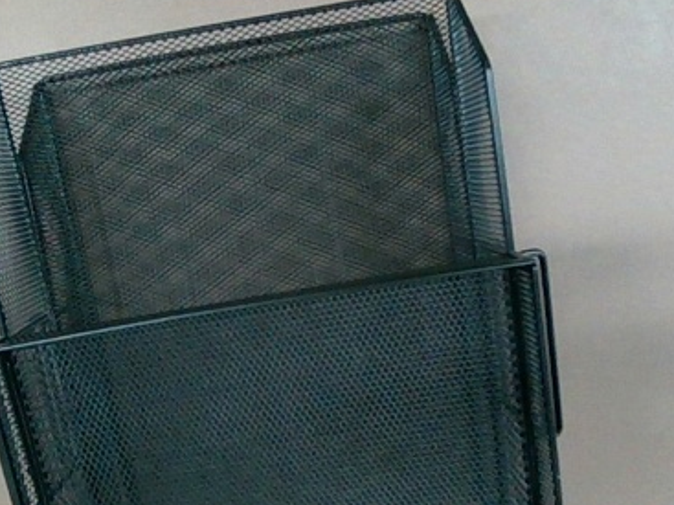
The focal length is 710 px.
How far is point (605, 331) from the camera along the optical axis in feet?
1.550

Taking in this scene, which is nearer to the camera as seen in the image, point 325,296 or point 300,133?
point 325,296

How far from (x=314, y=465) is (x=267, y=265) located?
5.31 inches

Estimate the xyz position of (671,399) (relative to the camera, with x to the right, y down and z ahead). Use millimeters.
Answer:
(220, 98, 481)

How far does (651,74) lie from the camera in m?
0.456

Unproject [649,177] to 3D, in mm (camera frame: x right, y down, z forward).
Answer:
(194, -46, 463)

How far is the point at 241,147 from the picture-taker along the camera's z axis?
1.451 feet

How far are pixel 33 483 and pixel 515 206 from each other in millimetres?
322

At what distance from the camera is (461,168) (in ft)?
1.330

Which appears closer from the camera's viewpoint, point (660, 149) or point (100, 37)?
point (100, 37)

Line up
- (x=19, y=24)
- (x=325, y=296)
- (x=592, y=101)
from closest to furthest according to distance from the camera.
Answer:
1. (x=325, y=296)
2. (x=19, y=24)
3. (x=592, y=101)

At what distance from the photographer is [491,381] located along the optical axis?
1.347 feet

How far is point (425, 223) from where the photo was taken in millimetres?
456

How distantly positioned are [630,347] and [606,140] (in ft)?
0.442

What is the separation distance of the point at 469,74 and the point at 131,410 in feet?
0.945

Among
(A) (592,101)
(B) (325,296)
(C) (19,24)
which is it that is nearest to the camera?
(B) (325,296)

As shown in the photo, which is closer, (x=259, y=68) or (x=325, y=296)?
(x=325, y=296)

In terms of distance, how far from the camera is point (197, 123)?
0.439m

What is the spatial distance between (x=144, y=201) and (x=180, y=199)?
0.91 inches

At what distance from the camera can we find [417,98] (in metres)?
0.447

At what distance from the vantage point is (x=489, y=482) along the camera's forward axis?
448 mm

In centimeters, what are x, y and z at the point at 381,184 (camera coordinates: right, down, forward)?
(2.7, -4.2, 45.1)

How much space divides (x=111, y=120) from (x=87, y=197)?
0.050m
